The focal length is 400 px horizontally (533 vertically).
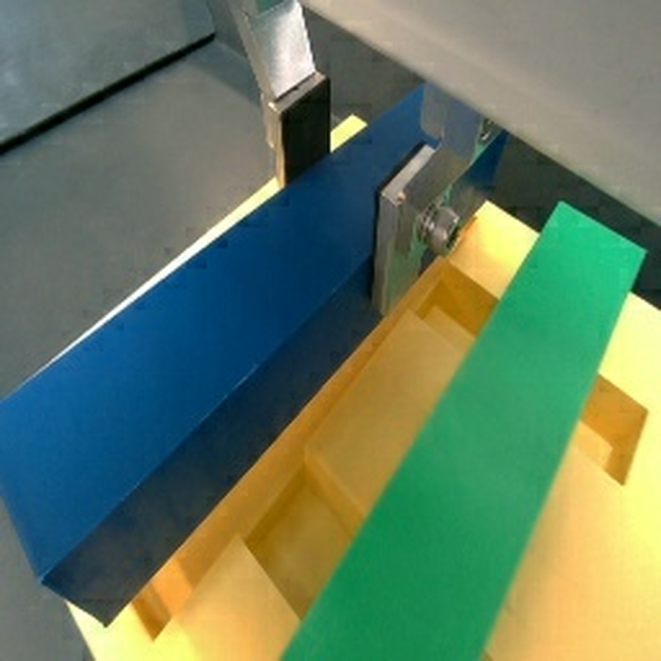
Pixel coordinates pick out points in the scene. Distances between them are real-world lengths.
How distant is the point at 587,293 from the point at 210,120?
12.17 inches

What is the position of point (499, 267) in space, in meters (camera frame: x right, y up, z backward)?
(0.088, 0.024, -0.200)

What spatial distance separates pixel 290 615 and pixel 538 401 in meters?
0.096

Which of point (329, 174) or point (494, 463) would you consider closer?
point (494, 463)

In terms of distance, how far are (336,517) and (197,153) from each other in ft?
0.852

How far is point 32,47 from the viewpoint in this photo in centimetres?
33.3

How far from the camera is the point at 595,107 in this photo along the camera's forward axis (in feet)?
0.169

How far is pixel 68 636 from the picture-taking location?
168 millimetres

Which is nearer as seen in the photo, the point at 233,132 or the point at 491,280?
the point at 491,280

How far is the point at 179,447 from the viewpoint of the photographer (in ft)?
0.303

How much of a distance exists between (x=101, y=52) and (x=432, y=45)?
40.0cm

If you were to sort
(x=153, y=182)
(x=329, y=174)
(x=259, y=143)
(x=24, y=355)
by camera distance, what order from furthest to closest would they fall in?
1. (x=259, y=143)
2. (x=153, y=182)
3. (x=24, y=355)
4. (x=329, y=174)

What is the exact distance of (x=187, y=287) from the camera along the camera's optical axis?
0.375 feet

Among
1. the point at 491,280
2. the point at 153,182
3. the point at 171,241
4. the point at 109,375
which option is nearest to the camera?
the point at 109,375

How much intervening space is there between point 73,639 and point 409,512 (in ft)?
0.495

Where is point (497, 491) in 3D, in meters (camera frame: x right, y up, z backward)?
(0.051, -0.036, -0.118)

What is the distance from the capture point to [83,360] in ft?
0.334

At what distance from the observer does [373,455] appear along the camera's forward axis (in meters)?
0.152

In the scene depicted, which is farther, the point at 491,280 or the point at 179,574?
the point at 491,280

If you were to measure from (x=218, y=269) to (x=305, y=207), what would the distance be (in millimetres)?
34

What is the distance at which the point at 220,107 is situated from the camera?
362mm

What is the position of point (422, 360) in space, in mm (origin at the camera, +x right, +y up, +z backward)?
(42, -10, -173)

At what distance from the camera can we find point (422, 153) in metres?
0.113
